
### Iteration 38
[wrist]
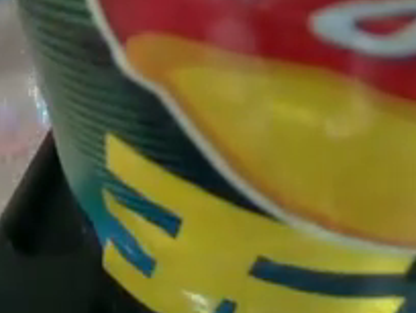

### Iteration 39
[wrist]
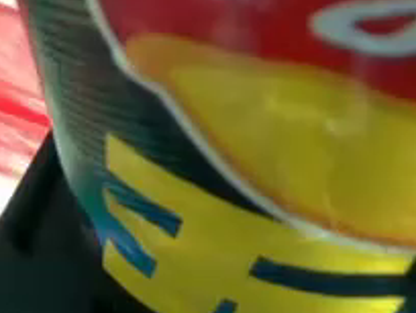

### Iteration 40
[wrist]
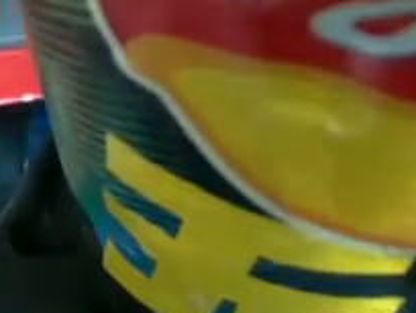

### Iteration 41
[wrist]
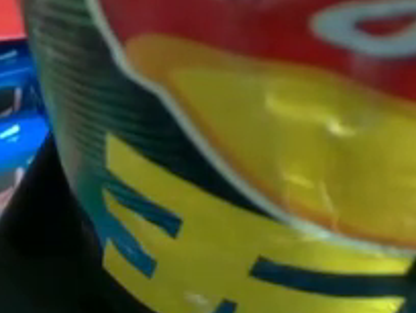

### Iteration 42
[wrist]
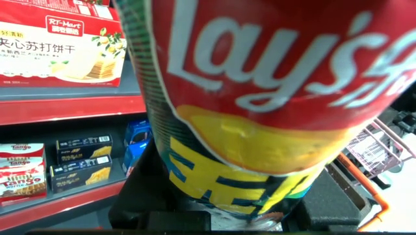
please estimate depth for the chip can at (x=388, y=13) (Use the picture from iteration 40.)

~4.4 cm.

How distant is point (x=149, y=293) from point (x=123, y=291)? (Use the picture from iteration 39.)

~0.5 cm.

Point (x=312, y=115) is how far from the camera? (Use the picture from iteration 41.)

~5.1 cm.

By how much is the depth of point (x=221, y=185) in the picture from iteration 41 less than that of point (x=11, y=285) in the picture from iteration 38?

2.5 cm.

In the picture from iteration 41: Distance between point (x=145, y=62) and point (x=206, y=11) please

~0.8 cm.

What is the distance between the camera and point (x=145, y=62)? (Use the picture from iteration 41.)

~5.2 cm.

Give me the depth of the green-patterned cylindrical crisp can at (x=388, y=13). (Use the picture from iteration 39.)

~4.3 cm.

